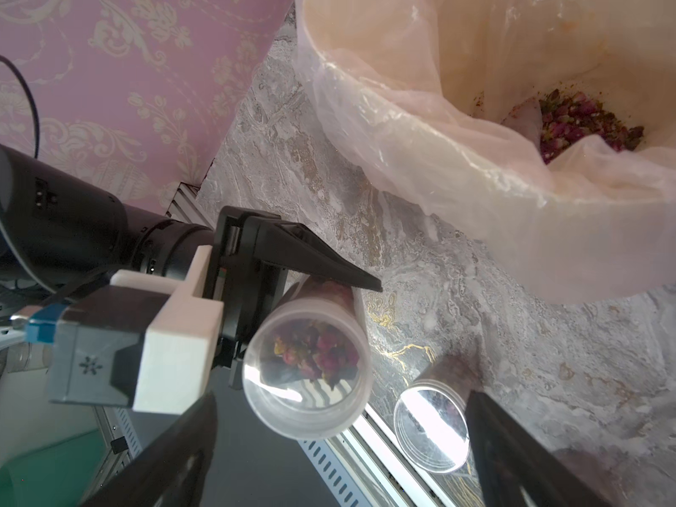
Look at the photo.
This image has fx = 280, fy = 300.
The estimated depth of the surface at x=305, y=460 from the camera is 43.0 centimeters.
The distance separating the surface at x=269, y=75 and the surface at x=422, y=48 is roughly 48.4 centimeters.
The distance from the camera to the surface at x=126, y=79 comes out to 48.4 centimeters.
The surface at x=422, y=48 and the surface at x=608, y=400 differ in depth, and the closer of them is the surface at x=422, y=48.
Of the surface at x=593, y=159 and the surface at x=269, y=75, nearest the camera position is the surface at x=593, y=159.
